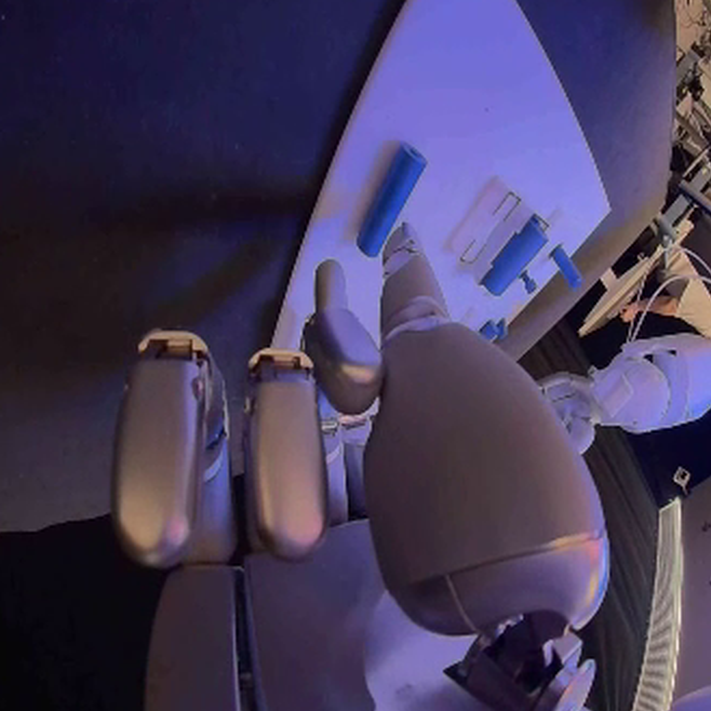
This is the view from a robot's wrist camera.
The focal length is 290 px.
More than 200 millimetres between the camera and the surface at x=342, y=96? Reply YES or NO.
NO
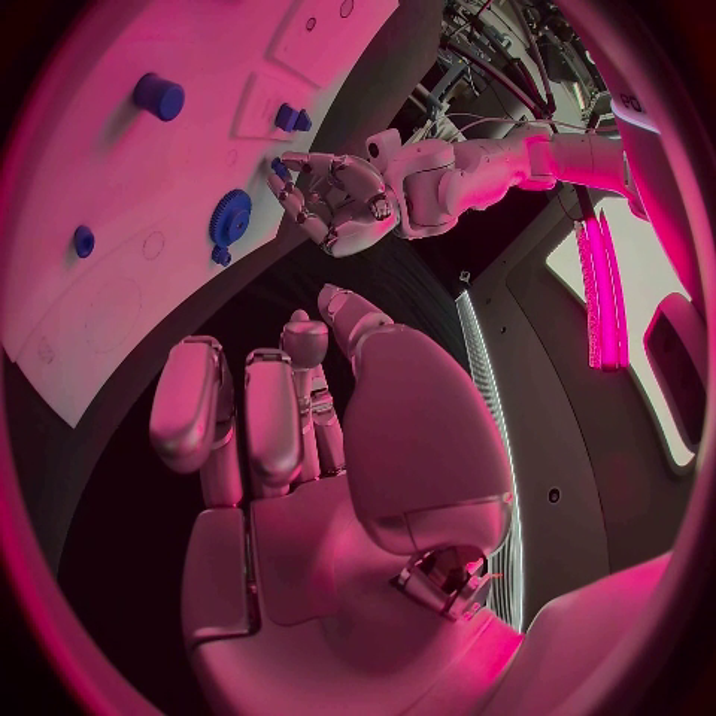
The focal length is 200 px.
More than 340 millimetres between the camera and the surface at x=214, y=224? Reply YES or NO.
NO
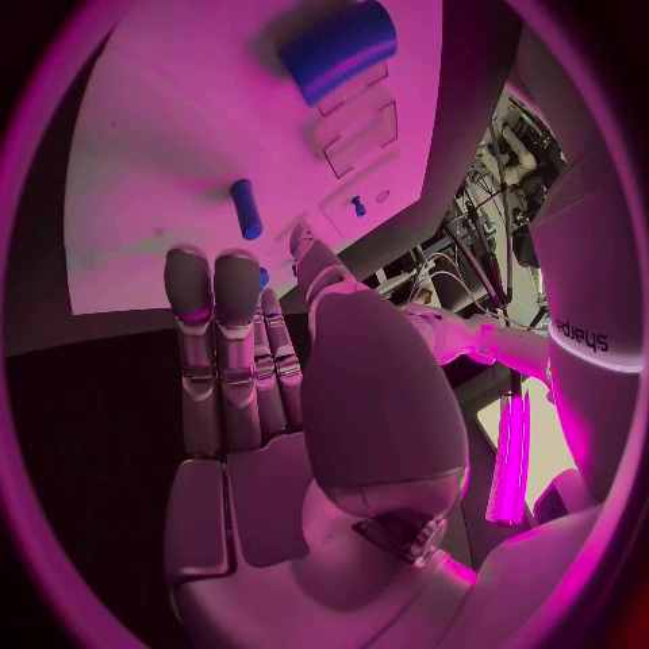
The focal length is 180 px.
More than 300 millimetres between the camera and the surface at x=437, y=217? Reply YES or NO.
YES
